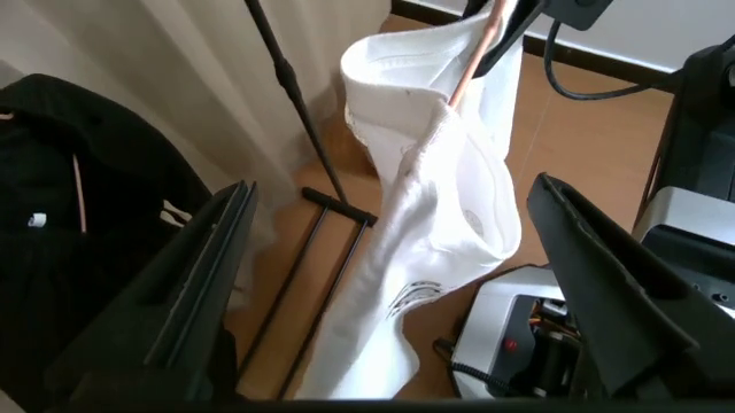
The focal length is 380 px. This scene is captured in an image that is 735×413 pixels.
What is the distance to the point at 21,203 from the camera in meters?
0.372

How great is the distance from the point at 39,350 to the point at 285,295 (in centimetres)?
105.9

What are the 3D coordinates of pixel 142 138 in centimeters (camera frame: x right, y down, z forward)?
(-30.7, -9.6, 51.6)

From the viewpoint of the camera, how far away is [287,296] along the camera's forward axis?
4.408ft

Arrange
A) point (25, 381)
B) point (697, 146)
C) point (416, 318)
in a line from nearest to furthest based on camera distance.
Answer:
point (25, 381) < point (697, 146) < point (416, 318)

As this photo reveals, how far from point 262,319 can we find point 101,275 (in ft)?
3.350

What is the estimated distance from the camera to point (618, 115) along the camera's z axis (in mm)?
1294

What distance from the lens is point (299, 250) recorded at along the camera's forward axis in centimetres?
138.7

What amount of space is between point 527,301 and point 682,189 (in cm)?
66.8

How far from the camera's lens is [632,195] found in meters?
1.213

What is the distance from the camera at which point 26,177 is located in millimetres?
391

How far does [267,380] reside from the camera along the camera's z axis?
49.58 inches

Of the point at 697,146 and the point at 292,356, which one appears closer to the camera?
the point at 697,146

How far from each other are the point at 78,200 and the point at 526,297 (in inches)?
39.08

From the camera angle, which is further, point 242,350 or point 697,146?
point 242,350

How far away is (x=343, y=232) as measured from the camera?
1390 mm

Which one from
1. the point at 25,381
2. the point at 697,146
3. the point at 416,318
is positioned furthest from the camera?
the point at 416,318

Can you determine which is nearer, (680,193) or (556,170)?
(680,193)

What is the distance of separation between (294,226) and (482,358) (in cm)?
80.4

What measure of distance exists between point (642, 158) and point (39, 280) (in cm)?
154.4

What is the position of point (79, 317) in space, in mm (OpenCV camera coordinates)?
(-261, 101, 340)

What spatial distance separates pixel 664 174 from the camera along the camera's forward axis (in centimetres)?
42.3

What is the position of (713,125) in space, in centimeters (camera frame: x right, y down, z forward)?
(40.2, -9.4, 42.5)
